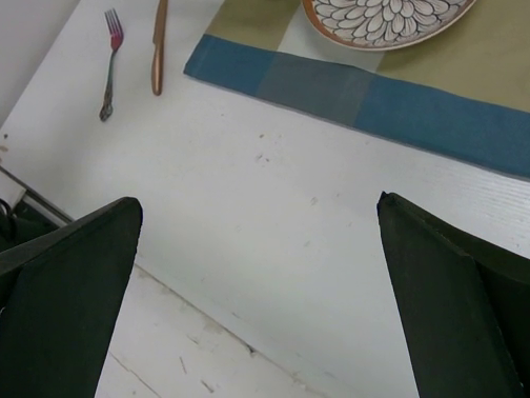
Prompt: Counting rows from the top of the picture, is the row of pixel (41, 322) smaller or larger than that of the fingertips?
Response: The row number is larger for pixel (41, 322).

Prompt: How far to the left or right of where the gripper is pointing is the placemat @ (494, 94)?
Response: Roughly 8.6 in to the right.

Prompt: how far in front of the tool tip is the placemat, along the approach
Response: About 8.4 in.

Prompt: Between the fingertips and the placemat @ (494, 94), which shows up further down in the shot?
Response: The fingertips are further down in the shot.

